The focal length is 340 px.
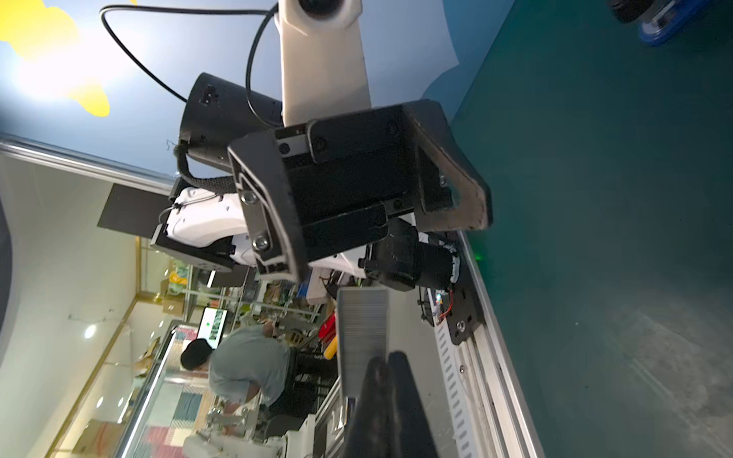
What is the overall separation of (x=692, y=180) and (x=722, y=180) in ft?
0.060

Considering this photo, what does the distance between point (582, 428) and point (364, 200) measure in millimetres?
285

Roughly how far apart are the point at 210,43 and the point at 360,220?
1.989 ft

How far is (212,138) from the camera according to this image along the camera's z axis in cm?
23.9

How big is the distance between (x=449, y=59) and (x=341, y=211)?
0.577 meters

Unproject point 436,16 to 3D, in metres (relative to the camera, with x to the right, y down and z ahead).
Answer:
(0.130, -0.368, 0.580)

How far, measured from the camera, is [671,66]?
272 mm

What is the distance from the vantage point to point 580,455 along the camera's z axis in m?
0.308

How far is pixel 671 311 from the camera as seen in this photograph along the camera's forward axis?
0.254 m

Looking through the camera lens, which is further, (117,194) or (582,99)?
(117,194)

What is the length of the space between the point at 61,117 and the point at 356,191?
831mm

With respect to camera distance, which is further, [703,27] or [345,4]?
[703,27]

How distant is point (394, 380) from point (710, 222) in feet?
0.935

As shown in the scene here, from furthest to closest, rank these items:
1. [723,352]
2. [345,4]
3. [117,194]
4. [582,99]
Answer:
[117,194]
[582,99]
[723,352]
[345,4]

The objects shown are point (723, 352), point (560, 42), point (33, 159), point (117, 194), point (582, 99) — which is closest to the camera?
point (723, 352)

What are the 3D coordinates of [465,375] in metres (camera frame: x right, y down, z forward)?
(0.131, 0.174, 0.469)

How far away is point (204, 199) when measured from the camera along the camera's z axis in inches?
14.96

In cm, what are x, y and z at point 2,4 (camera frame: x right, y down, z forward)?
(-61.8, -35.8, 55.8)

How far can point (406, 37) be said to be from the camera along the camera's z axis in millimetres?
606

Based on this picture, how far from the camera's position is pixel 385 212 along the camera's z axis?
0.184 m

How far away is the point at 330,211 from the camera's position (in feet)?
0.574

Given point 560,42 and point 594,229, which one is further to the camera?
point 560,42

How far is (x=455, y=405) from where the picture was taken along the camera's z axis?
0.483 metres
